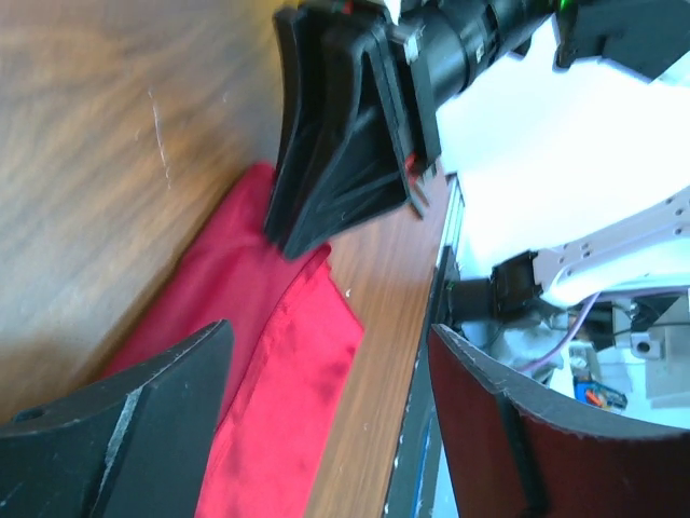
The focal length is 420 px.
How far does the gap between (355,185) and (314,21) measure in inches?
3.18

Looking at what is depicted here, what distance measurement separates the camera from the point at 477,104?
0.701 m

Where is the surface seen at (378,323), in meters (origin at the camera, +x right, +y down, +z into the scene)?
(0.026, 0.058, 0.401)

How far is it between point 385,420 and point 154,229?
0.281 m

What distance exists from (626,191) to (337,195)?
0.693 metres

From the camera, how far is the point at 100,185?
0.550 feet

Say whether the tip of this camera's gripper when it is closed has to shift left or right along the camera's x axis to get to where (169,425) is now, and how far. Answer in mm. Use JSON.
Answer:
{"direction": "left", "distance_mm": 34}

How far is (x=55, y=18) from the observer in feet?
0.524

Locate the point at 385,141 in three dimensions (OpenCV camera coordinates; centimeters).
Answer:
(1.7, -6.1, 21.2)

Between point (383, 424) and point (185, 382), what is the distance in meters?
0.306

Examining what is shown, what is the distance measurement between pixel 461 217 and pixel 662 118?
1.121 feet

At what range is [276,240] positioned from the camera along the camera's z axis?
25.1 cm

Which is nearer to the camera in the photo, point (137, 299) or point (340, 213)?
point (137, 299)

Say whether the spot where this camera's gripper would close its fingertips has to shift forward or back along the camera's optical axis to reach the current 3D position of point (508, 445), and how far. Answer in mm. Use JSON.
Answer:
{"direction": "back", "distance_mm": 73}

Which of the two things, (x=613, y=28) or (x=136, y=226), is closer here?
(x=136, y=226)

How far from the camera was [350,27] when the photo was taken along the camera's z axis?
0.570 ft

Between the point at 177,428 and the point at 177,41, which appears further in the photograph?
the point at 177,41

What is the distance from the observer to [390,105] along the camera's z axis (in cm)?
19.5

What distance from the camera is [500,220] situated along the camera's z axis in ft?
2.722

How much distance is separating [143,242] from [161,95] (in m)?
0.074

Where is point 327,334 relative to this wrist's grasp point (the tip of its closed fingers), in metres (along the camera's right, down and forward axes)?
(-0.009, 0.025, 0.142)

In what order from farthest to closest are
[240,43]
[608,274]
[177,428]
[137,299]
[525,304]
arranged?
1. [525,304]
2. [608,274]
3. [240,43]
4. [137,299]
5. [177,428]

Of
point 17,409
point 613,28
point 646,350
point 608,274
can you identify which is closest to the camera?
point 17,409

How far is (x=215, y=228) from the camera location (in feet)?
0.704

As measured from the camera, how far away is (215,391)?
12.9cm

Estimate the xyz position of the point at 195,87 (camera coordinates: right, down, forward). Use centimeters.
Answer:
(-8.3, -9.3, 22.2)

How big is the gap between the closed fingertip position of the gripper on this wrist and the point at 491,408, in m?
0.074
